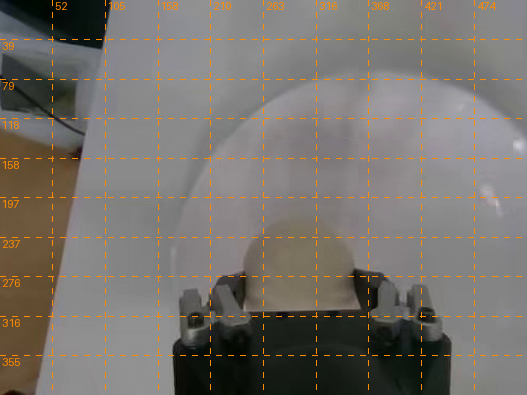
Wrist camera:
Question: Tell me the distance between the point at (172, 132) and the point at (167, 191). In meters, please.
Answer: 0.048

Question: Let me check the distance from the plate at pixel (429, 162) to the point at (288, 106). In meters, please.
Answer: 0.123

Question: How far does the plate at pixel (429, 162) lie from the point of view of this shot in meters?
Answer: 0.276

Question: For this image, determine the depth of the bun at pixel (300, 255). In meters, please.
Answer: 0.232

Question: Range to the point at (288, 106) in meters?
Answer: 0.267

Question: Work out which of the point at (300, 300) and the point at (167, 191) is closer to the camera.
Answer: point at (300, 300)

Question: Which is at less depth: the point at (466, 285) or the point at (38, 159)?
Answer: point at (466, 285)

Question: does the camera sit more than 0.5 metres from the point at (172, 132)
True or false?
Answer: False

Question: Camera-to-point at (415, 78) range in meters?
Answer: 0.263

